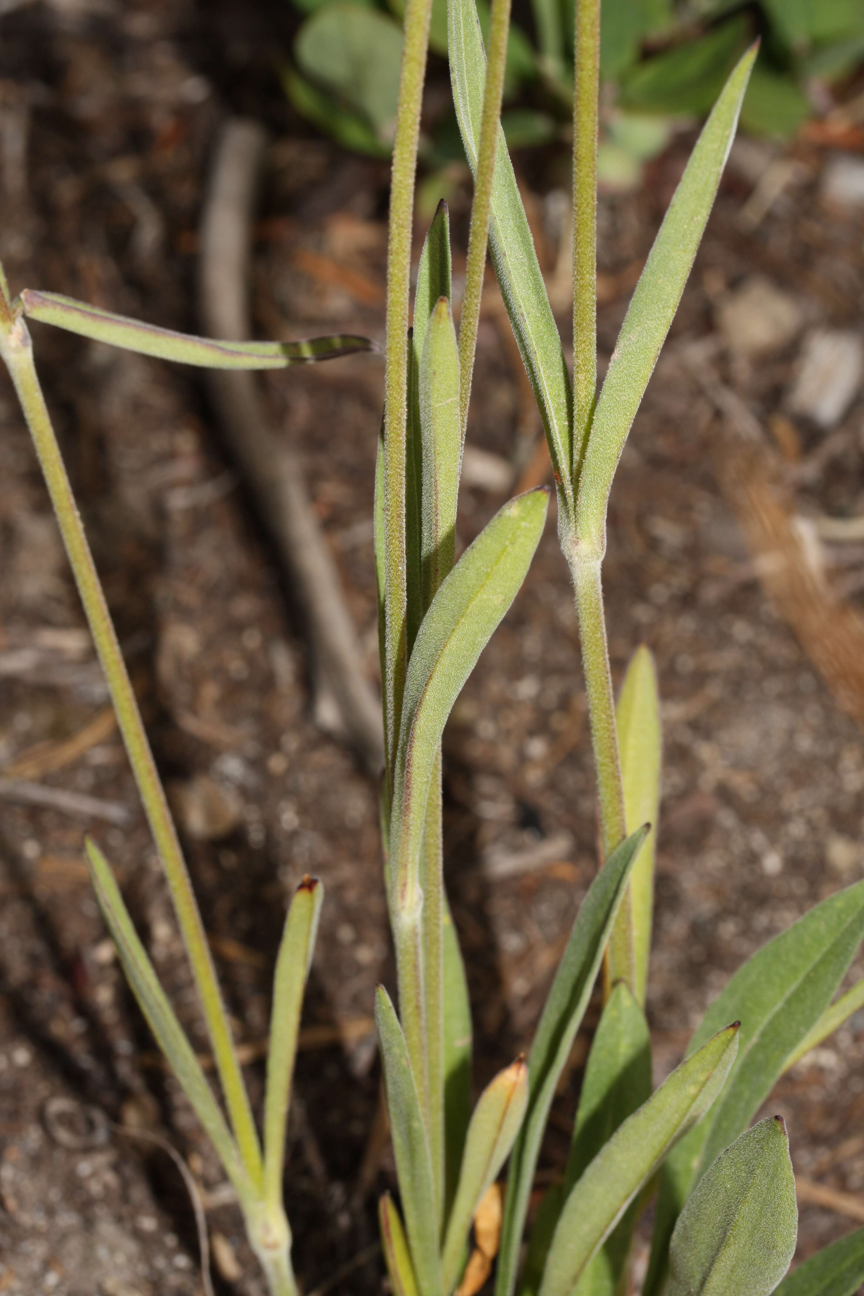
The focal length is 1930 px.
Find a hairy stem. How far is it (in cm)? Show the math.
Location: (599, 700)
Edge pixels: (583, 558), (614, 848)
Size in pixels = sqrt((614 - 583)**2 + (848 - 558)**2) = 292 px
Actual size ~ 3.0 cm
Depth = focal length * actual size / size in pixels = 1930 * 3.0 / 292 = 19.8 cm
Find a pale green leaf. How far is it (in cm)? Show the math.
Location: (653, 307)
Edge pixels: (579, 541), (754, 47)
Size in pixels = sqrt((754 - 579)**2 + (541 - 47)**2) = 524 px
Actual size ~ 5.1 cm
Depth = focal length * actual size / size in pixels = 1930 * 5.1 / 524 = 18.8 cm
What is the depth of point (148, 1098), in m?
0.30
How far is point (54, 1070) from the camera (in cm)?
29.8
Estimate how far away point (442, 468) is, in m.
0.19
